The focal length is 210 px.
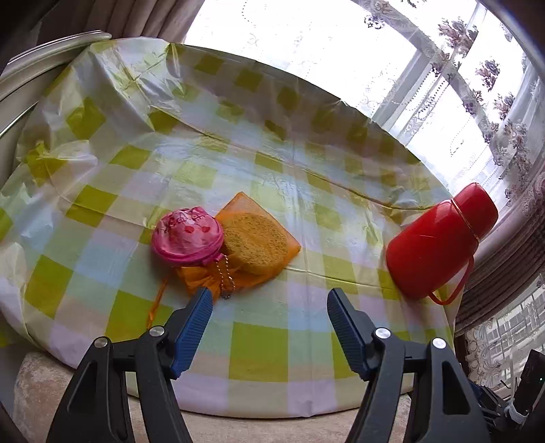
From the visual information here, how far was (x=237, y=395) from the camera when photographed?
0.137 meters

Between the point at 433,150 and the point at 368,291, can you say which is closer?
the point at 368,291

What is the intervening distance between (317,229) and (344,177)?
0.756 ft

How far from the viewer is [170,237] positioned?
0.181 meters

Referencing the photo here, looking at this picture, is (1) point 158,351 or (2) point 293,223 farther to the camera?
(2) point 293,223

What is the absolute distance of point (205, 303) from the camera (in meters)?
0.101

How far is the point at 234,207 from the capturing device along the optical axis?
0.250 meters

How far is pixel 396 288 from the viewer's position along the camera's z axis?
0.307 metres

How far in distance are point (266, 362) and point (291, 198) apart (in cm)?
24.6

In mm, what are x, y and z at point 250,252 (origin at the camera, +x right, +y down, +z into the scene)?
(-18, 18, 213)

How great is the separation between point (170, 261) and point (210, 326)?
67 millimetres

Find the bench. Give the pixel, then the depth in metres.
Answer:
(259,358), 0.166 metres

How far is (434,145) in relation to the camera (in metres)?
0.543

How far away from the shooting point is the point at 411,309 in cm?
28.8

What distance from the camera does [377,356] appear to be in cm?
6.2

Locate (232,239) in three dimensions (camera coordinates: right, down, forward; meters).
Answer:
(-0.037, 0.005, 0.216)

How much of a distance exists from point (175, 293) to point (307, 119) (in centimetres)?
49.4

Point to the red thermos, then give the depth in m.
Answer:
[439,242], 0.246 m

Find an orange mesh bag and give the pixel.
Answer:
(257, 243)

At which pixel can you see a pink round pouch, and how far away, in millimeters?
(187, 237), 180 millimeters

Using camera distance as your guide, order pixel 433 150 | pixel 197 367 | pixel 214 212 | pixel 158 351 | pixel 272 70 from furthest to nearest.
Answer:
pixel 433 150 → pixel 272 70 → pixel 214 212 → pixel 197 367 → pixel 158 351
